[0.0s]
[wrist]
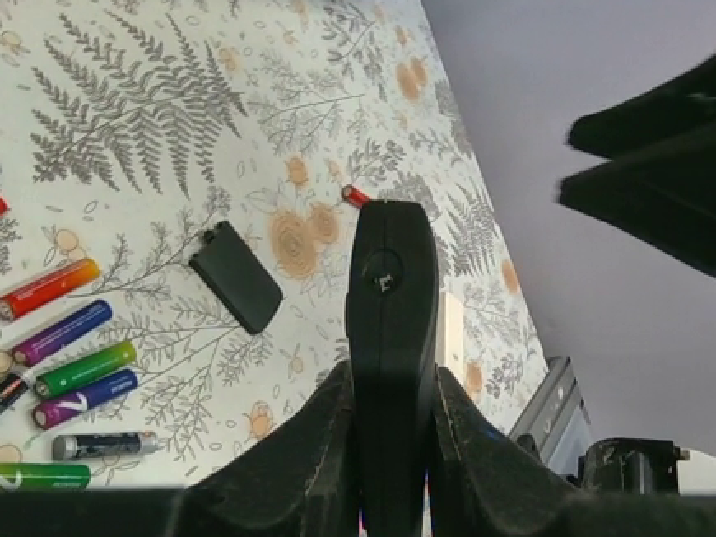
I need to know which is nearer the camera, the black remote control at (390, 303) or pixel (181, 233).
black remote control at (390, 303)

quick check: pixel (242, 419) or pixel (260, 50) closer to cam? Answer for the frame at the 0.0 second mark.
pixel (242, 419)

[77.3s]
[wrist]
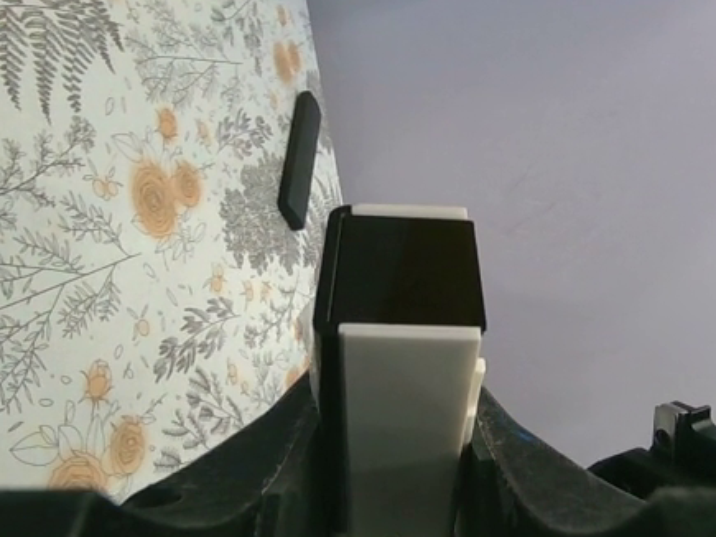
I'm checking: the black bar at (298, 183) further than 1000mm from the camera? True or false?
False

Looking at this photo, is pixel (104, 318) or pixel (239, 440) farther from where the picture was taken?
pixel (104, 318)

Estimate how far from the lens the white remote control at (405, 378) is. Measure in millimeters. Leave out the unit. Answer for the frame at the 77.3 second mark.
86

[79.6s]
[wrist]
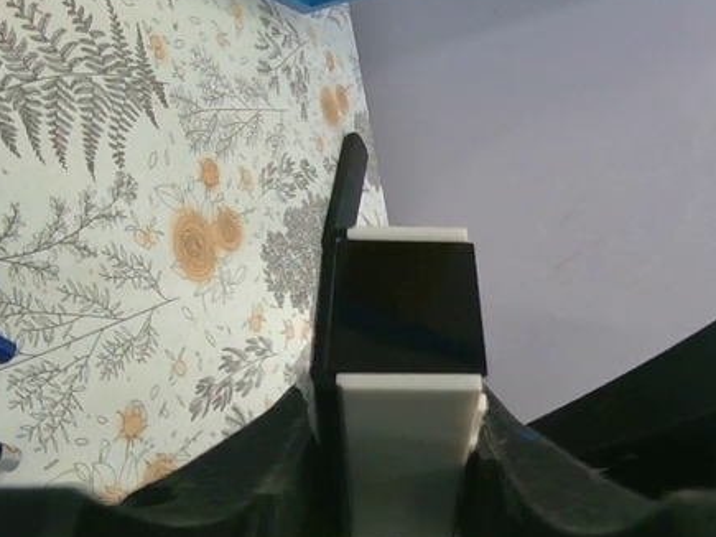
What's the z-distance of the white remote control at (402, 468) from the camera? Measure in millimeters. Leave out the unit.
95

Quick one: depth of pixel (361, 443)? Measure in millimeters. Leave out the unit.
91

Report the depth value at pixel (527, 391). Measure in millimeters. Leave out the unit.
773

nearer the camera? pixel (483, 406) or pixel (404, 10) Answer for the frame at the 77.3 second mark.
pixel (483, 406)

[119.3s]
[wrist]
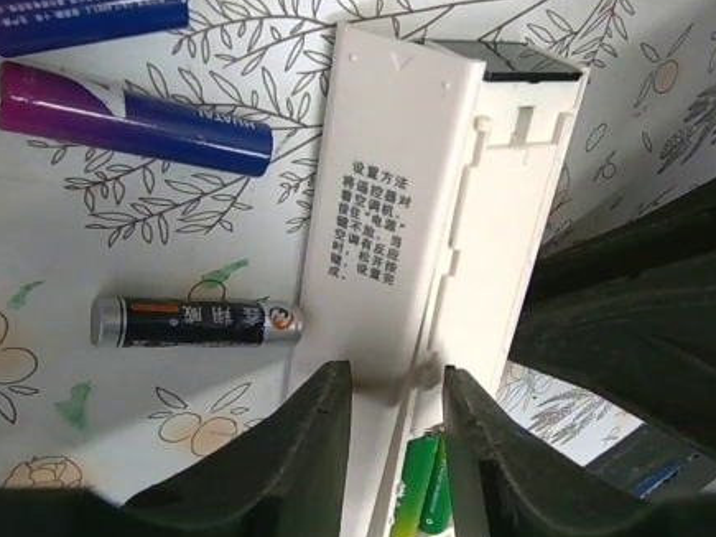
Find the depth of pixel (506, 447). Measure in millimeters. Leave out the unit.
91

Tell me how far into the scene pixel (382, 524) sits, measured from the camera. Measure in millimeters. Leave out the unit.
169

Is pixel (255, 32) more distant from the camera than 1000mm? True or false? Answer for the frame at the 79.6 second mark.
False

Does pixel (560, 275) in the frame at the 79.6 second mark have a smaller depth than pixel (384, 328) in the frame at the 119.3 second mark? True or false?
False

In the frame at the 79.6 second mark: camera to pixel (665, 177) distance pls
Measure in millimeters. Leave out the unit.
683

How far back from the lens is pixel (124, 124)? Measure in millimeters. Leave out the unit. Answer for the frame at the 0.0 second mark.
329

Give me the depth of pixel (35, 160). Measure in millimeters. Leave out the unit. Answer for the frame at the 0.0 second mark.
285

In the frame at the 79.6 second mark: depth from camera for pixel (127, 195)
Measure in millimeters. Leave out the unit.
358

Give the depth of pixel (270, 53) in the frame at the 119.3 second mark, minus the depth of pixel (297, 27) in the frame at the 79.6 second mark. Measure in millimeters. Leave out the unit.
-478

